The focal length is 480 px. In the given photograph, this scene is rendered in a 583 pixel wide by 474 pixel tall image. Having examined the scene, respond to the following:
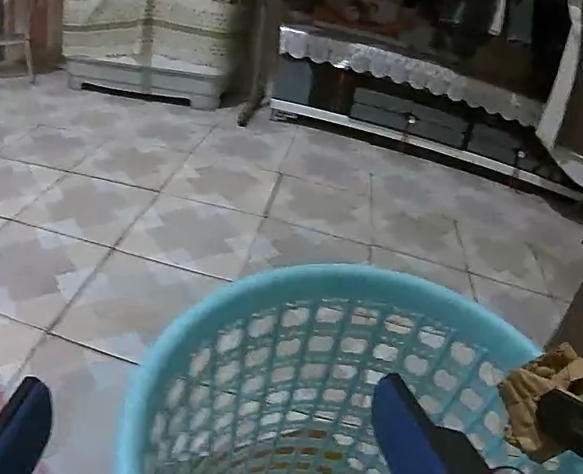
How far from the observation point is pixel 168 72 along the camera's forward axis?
1855 millimetres

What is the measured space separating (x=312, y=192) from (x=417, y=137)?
702mm

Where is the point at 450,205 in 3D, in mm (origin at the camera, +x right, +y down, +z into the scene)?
(560, -112, 1631)

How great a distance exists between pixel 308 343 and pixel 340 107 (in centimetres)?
175.6

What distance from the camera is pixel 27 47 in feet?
6.352

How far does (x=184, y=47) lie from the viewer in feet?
5.877

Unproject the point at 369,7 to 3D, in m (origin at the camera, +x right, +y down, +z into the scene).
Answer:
(0.386, -1.040, 2.016)

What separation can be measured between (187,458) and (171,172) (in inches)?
48.87

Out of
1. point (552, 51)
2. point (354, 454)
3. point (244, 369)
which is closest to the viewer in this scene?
point (244, 369)

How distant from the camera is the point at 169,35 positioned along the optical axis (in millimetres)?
1766

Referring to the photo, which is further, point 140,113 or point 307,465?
point 140,113

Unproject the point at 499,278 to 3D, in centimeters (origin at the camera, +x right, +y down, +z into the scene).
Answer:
(60.9, 11.3, 130.4)

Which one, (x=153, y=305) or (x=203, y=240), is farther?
(x=203, y=240)

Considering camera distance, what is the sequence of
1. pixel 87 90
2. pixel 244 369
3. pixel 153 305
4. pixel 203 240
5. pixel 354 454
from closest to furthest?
pixel 244 369 → pixel 354 454 → pixel 153 305 → pixel 203 240 → pixel 87 90

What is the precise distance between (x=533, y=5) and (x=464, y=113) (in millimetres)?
559

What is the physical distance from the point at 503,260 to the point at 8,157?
5.175ft

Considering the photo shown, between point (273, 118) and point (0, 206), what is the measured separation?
1196mm

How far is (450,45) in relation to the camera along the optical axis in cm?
170.1

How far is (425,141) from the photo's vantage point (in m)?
1.933

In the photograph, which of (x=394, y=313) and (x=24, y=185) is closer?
(x=394, y=313)

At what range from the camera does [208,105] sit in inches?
76.28

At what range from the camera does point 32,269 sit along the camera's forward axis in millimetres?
930

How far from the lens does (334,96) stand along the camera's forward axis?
191.6 cm
